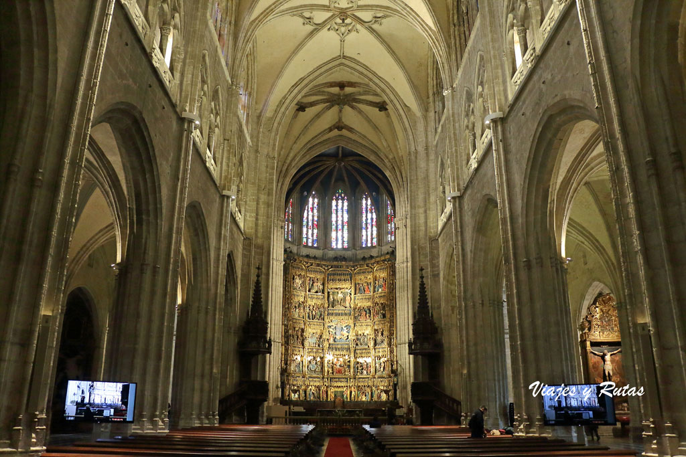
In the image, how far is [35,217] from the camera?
8.20m

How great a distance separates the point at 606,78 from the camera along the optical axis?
903 centimetres

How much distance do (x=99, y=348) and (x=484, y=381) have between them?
16.2 meters

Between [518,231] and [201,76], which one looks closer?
[518,231]

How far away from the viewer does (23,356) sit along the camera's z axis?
779 cm

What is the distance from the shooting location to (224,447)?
7.96m

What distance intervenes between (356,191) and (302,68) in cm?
1580

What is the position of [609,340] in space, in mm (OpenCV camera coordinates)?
(12136, 5116, 26297)

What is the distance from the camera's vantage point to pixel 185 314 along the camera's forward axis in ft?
61.9

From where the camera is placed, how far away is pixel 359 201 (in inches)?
1673

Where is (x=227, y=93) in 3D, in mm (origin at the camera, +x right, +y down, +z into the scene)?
(-4164, -4876, 20844)

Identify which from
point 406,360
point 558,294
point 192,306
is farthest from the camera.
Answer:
point 406,360

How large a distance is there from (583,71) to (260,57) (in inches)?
736

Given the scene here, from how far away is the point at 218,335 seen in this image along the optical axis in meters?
19.6

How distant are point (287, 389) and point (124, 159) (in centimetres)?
2444

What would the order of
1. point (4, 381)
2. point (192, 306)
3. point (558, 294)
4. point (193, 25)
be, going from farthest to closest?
point (192, 306), point (193, 25), point (558, 294), point (4, 381)

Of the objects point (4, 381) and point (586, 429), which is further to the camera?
point (586, 429)

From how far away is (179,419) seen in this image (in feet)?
56.7

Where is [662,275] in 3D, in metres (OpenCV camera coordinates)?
(4.40, 0.65, 7.96)

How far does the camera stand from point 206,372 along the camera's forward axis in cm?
1858

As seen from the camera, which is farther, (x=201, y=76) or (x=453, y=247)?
(x=453, y=247)

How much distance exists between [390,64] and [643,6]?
64.6 ft

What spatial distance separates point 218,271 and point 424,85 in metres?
13.8
